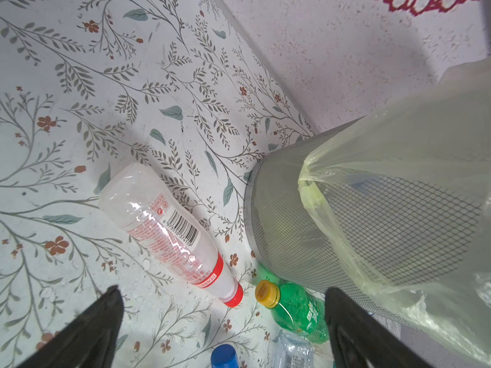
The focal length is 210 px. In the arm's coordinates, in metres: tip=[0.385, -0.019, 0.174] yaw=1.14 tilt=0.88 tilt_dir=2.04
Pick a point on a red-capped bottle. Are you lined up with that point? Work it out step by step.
Red-capped bottle: pixel (170, 234)
Where the gripper would land if lowered straight down: (134, 253)
Offset right in the image ≈ 0.016 m
Offset up in the image ≈ 0.021 m
Image right, in the arm's axes = (cos(yaw), sin(yaw)) = (cos(1.14), sin(1.14)) = (0.418, 0.909)
Image up, in the arm's axes = (-sin(yaw), cos(yaw)) = (-0.909, 0.418)
Move = offset right · image right + offset up · image up = 0.016 · (0.418, 0.909) + 0.021 · (-0.909, 0.418) = (-0.012, 0.023) m
New position = tip + move = (0.385, -0.019) + (-0.012, 0.023) = (0.373, 0.004) m
Length of the move = √((-0.012)² + 0.023²) = 0.026 m
Lined up (within 0.02 m)? 0.026 ≥ 0.02, so no
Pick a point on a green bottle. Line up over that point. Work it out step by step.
Green bottle: pixel (299, 309)
Where the gripper would land if lowered straight down: (134, 253)
Offset right in the image ≈ 0.212 m
Offset up in the image ≈ -0.085 m
Image right, in the arm's axes = (cos(yaw), sin(yaw)) = (cos(1.14), sin(1.14)) = (0.418, 0.909)
Image up, in the arm's axes = (-sin(yaw), cos(yaw)) = (-0.909, 0.418)
Move = offset right · image right + offset up · image up = 0.212 · (0.418, 0.909) + (-0.085) · (-0.909, 0.418) = (0.166, 0.157) m
New position = tip + move = (0.385, -0.019) + (0.166, 0.157) = (0.551, 0.138) m
Length of the move = √(0.166² + 0.157²) = 0.228 m
Lined up before the move (within 0.02 m)? 0.228 ≥ 0.02, so no
